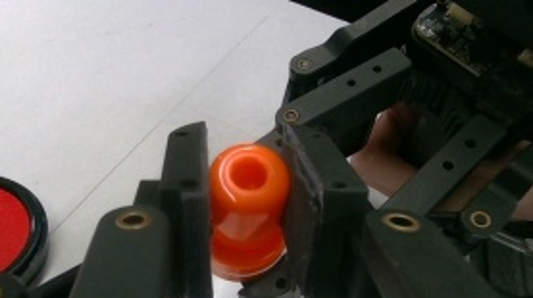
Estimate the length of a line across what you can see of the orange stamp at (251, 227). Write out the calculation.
Real size ≈ 3.6 cm
Opposite edges: (251, 143), (251, 277)
Size in pixels = 277 − 143 = 134 px
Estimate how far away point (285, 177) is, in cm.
10.2
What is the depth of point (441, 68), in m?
0.132
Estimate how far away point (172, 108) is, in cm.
27.4
